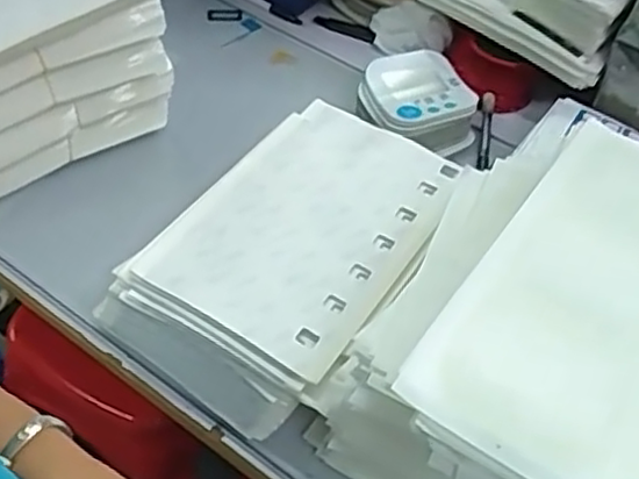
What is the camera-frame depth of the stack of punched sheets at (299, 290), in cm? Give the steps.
Edges: (412, 140), (203, 405)
Real span parallel to the image plane ~ 27.5 cm
Span in the image = sqrt((412 - 203)**2 + (405 - 140)**2) = 337 px
Focal length ~ 770 px
Depth = focal length * real span / span in the image = 770 * 27.5 / 337 = 62.8 cm
